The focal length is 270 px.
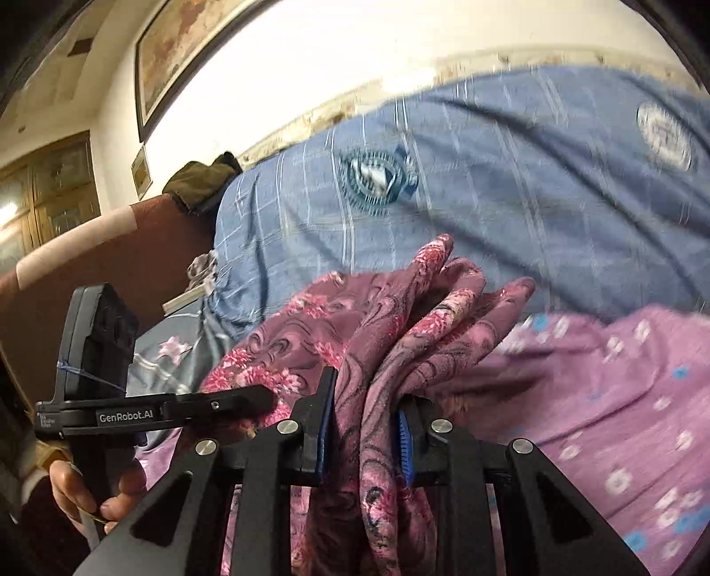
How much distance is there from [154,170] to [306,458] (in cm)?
171.2

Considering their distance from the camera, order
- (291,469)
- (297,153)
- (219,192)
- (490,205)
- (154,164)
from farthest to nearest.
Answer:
(154,164) → (219,192) → (297,153) → (490,205) → (291,469)

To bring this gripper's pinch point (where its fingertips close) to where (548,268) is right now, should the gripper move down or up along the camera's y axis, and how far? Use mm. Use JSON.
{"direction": "up", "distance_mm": 81}

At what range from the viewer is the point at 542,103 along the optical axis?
25.8cm

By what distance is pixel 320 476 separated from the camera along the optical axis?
0.066 meters

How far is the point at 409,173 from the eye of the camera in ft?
1.242

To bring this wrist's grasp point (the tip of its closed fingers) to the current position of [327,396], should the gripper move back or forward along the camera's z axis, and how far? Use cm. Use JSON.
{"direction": "back", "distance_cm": 3.1}

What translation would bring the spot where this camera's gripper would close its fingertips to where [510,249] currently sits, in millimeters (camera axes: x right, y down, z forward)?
(198, -107, 188)

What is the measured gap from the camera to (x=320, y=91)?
0.617 metres

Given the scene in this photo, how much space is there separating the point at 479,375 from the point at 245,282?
1.642 ft

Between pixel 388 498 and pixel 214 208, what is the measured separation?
876 millimetres

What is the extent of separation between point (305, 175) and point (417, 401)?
1.616 ft

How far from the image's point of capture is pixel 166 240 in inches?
25.62

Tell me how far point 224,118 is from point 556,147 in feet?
3.500

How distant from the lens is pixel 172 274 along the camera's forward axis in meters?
0.672

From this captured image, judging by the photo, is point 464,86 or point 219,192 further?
point 219,192

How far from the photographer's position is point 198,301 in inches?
26.07

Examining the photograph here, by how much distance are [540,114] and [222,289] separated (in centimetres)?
73.7

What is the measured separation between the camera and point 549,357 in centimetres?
26.1

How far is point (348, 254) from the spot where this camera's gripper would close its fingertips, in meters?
0.341

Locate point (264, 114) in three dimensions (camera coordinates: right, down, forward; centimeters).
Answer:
(-31.6, -62.8, 71.4)

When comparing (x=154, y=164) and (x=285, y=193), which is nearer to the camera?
(x=285, y=193)

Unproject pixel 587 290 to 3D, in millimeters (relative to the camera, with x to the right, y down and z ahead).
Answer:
(297, -16, 265)

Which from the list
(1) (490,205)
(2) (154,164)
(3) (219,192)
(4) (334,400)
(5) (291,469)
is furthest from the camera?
(2) (154,164)

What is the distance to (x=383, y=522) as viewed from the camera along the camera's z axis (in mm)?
70

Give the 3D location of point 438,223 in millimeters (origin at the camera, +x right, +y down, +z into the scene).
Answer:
(112, -112, 368)
